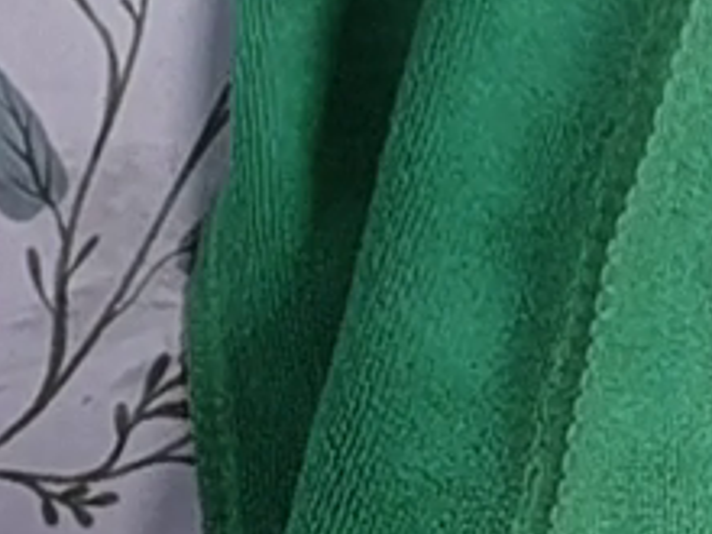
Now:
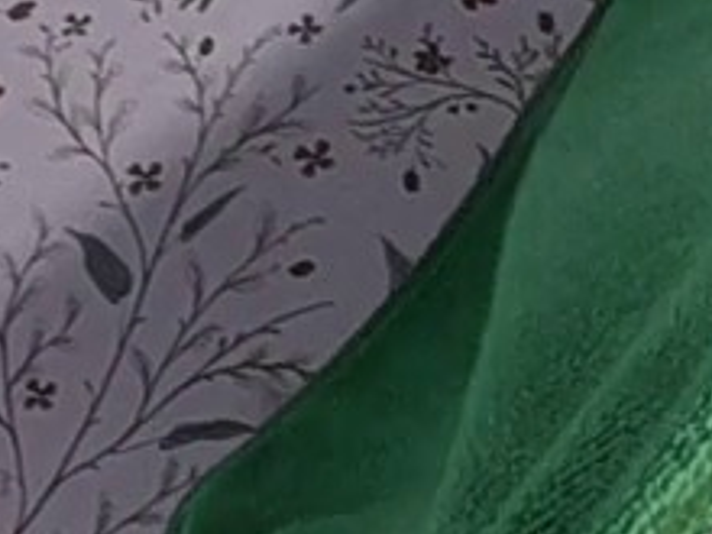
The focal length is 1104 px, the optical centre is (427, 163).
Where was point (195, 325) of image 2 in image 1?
out of view
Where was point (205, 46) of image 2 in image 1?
out of view
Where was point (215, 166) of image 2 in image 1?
out of view
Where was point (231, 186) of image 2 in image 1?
out of view
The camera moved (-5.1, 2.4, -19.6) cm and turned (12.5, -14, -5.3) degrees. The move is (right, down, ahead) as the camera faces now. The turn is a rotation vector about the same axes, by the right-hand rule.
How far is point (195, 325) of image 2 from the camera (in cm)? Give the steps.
Match in image 1: out of view, so can't triangulate
Depth by eye ~ 36.8 cm
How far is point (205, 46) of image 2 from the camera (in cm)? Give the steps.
Match in image 1: out of view, so can't triangulate
Depth by eye ~ 41.5 cm
